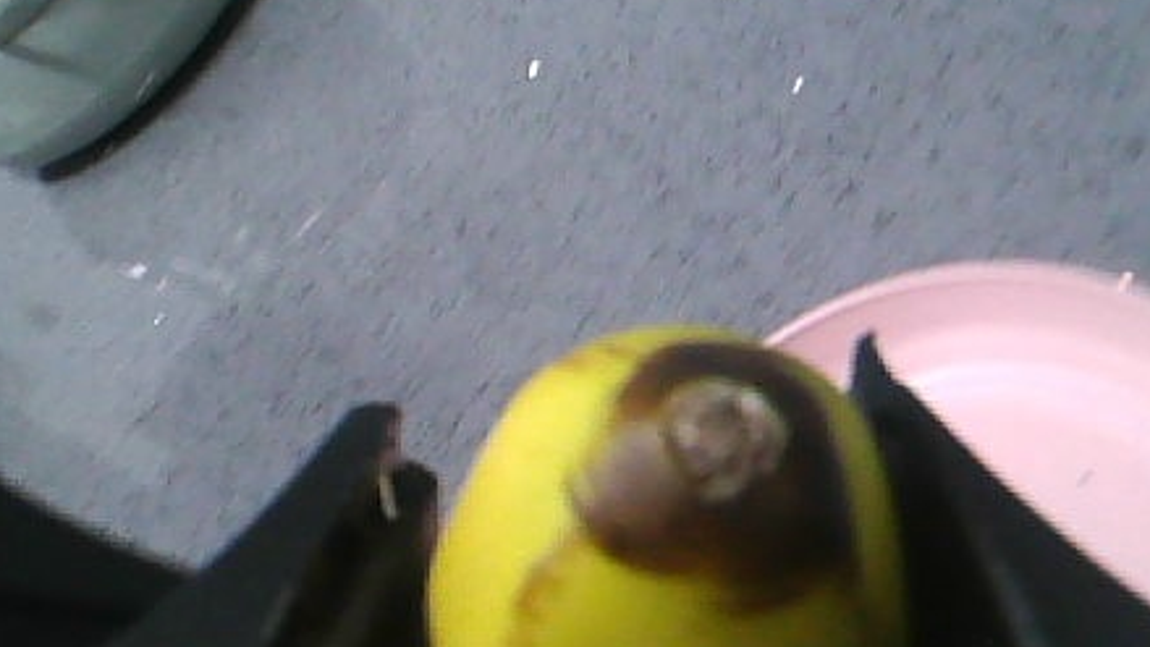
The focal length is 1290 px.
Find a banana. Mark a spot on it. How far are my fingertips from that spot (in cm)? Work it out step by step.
Where the fingertips would meet: pixel (640, 494), depth ~ 11.7 cm
Banana: pixel (664, 609), depth ~ 7.8 cm
Forward = object depth - fingertip depth = 7.8 - 11.7 = -3.9 cm
Right of the fingertips ~ 0.0 cm
Down from the fingertips ~ -0.4 cm
Straight-line distance = sqrt(forward**2 + right**2 + down**2) = sqrt((-3.9)**2 + 0.0**2 + (-0.4)**2) = 3.9 cm
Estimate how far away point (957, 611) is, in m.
0.085
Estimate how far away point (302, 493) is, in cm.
9.1
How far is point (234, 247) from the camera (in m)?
0.639
